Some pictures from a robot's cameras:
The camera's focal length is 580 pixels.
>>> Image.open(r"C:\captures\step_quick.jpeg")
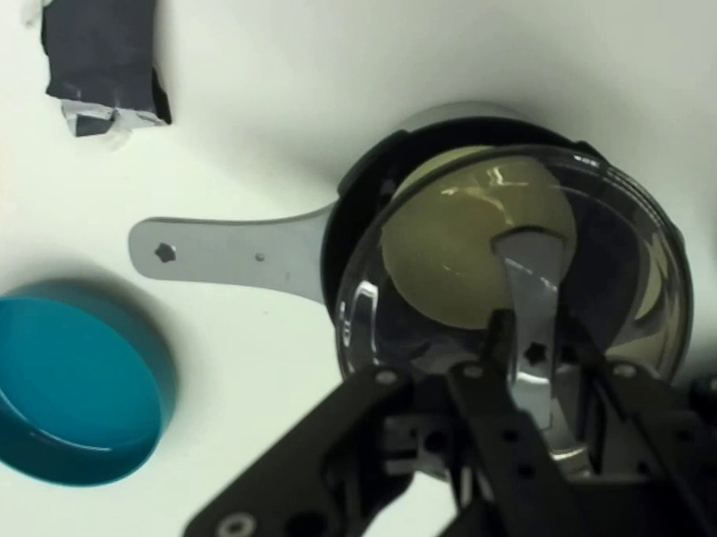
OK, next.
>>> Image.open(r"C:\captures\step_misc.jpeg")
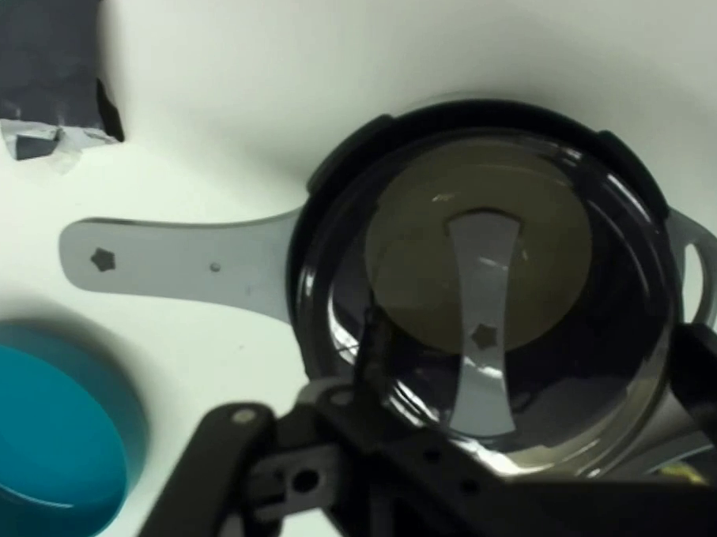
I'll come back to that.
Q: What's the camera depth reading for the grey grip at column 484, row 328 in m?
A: 0.160 m.
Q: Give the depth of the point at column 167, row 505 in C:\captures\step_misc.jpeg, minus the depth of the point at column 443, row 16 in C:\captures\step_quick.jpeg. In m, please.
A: -0.155 m.
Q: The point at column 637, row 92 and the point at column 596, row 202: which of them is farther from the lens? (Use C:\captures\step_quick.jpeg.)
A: The point at column 637, row 92.
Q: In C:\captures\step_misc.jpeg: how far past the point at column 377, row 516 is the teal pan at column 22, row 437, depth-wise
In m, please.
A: 0.211 m.
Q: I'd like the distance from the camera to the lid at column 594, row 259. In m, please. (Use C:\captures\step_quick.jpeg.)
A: 0.178 m.
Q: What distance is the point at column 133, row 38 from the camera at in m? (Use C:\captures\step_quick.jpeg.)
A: 0.262 m.
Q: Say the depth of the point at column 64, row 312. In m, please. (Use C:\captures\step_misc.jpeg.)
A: 0.286 m.
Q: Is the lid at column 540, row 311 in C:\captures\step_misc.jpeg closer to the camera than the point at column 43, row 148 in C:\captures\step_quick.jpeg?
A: Yes.
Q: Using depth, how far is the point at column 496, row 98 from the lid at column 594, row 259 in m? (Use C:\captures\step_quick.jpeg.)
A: 0.108 m.
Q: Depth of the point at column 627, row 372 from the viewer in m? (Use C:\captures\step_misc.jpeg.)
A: 0.159 m.
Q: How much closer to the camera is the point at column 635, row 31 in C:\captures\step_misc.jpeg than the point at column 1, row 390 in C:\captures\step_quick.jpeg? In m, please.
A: 0.135 m.
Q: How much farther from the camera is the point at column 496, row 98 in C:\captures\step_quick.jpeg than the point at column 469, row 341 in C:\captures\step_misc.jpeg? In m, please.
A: 0.094 m.
